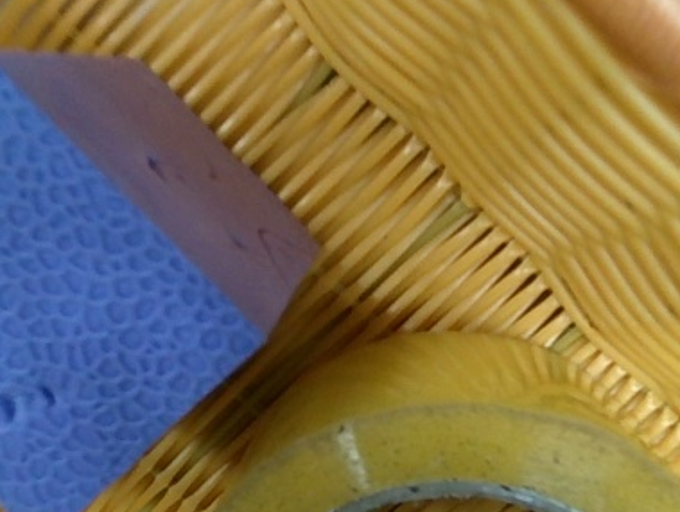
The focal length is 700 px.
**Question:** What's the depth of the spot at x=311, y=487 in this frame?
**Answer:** The camera is 12.2cm from the spot at x=311, y=487.

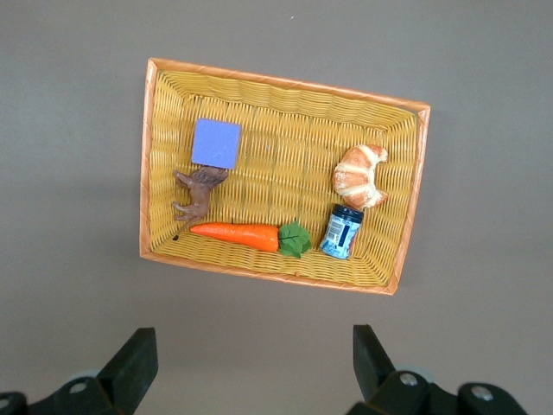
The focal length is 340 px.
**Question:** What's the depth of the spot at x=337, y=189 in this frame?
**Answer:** The camera is 51.2cm from the spot at x=337, y=189.

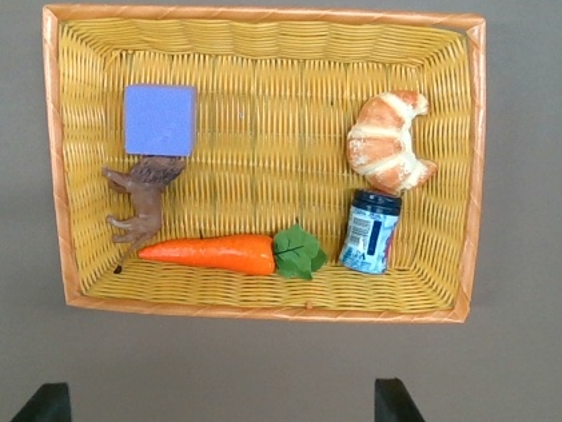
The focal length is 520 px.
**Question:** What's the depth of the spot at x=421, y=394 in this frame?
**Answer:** The camera is 59.0cm from the spot at x=421, y=394.

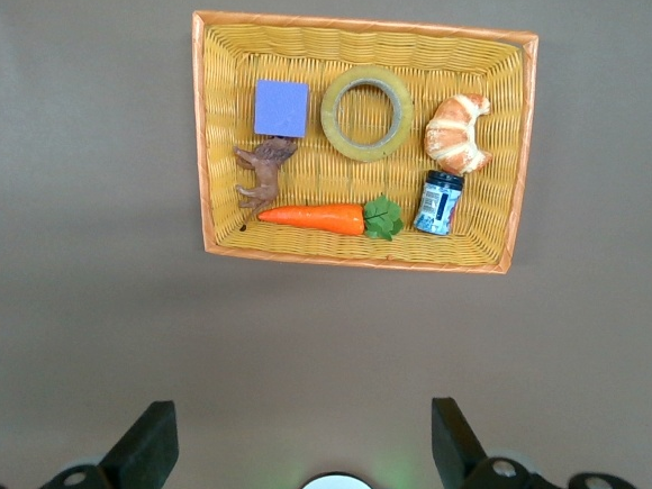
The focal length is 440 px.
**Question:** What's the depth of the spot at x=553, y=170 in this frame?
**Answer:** The camera is 58.1cm from the spot at x=553, y=170.

